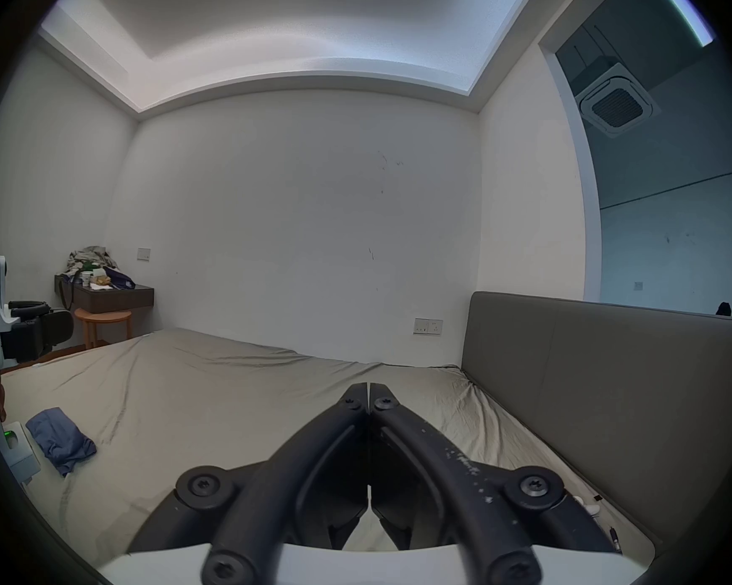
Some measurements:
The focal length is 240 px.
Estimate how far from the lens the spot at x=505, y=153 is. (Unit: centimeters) Approx. 107.0 centimeters
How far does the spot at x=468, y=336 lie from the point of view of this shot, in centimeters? Approx. 132.4 centimeters
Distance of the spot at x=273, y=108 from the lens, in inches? Approx. 52.1 inches
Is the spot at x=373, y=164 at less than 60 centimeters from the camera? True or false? False
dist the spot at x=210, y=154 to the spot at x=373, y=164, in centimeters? Approx. 123.1 centimeters
